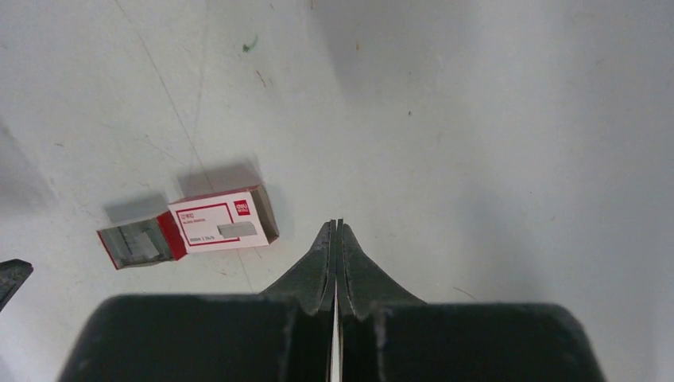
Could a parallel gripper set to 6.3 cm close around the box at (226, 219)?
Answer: yes
